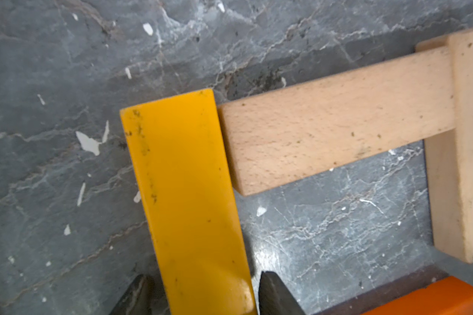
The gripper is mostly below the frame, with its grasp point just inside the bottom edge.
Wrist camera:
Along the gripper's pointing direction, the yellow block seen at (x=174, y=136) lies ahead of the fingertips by 0.8 cm.
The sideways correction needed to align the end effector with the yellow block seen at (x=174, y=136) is 1.0 cm to the left.
